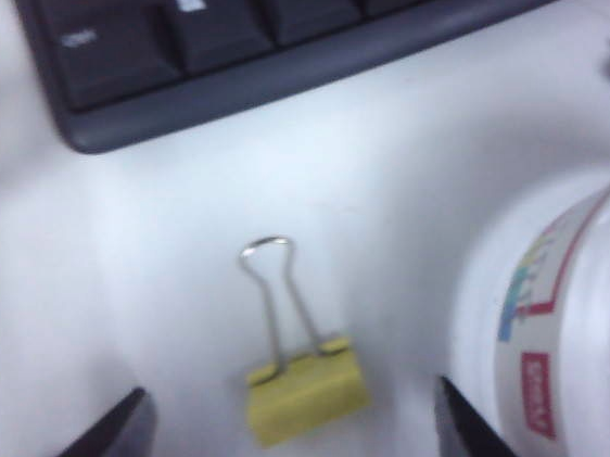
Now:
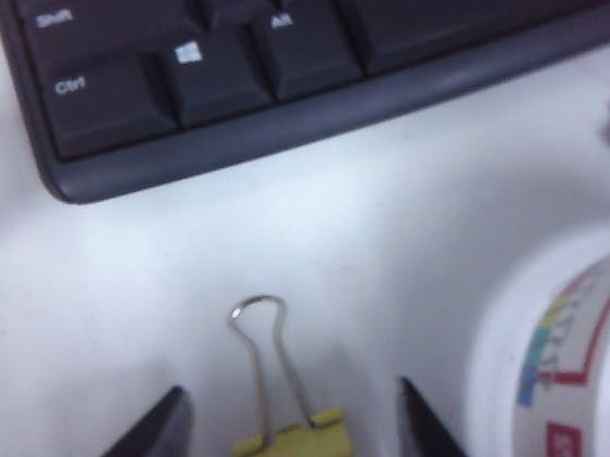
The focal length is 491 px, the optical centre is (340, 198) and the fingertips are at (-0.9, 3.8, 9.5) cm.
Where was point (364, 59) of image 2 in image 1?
[363, 1]
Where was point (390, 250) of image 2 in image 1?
[391, 193]
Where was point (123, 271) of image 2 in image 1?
[135, 217]
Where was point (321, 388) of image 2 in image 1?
[328, 320]
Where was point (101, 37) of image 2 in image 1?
out of view
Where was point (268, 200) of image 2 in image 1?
[273, 147]
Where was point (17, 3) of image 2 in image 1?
out of view
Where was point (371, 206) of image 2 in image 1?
[374, 151]
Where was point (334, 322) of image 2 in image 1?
[340, 259]
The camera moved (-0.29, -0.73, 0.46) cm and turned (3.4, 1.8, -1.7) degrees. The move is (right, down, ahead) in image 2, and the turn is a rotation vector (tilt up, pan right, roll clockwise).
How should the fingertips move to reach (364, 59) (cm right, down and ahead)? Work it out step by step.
Same point in image 1: (363, 1)
Lens distortion: small
Without the rotation = (363, 1) rotated by (-3.4, -1.8, 1.7) degrees = (353, 35)
Disparity in y = 35 - 59 = -24 px
Pixels from centre = 35 - 198 = -163 px
Depth = (focal length * move down - pixels from centre * move ahead) / disparity = (491 * (-0.73) - (-163) * 0.46) / (-24) = (-358.43 - (-74.98)) / (-24) = -283.45 / (-24) = 11.8 cm
Right of the camera = (x - centre x) * depth / focal length = (364 - 340) * 11.8 / 491 = 0.6 cm
Down from the camera = (y - centre y) * depth / focal length = (59 - 198) * 11.8 / 491 = -3.3 cm
From the fingertips = (right, down, depth) - fingertips = (0.6, -3.3, 11.8) - (-0.9, 3.8, 9.5) = (1.5, -7.1, 2.3) cm
Between the fingers? no
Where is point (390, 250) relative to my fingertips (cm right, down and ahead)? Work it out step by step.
Same point in image 1: (391, 193)
Lens distortion: small
Without the rotation = (391, 193) rotated by (-3.4, -1.8, 1.7) degrees = (375, 223)
Disparity in y = 223 - 250 = -27 px
Pixels from centre = 223 - 198 = 25 px
Depth = (focal length * move down - pixels from centre * move ahead) / disparity = (491 * (-0.73) - 25 * 0.46) / (-27) = (-358.43 - 11.5) / (-27) = -369.93 / (-27) = 13.7 cm
Right of the camera = (x - centre x) * depth / focal length = (390 - 340) * 13.7 / 491 = 1.4 cm
Down from the camera = (y - centre y) * depth / focal length = (250 - 198) * 13.7 / 491 = 1.5 cm
From the fingertips = (right, down, depth) - fingertips = (1.4, 1.5, 13.7) - (-0.9, 3.8, 9.5) = (2.3, -2.3, 4.2) cm
Between the fingers? no
